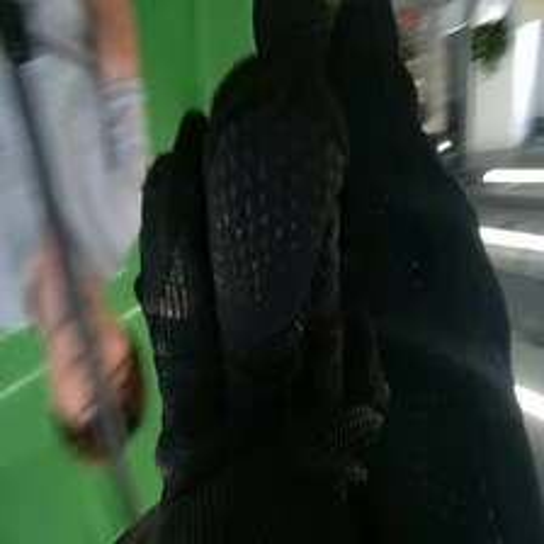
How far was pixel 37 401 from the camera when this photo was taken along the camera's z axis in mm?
975

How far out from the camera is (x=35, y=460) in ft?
3.202

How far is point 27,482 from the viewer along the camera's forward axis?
3.163ft

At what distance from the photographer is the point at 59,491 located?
40.14 inches

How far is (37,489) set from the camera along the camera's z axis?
98.0 cm
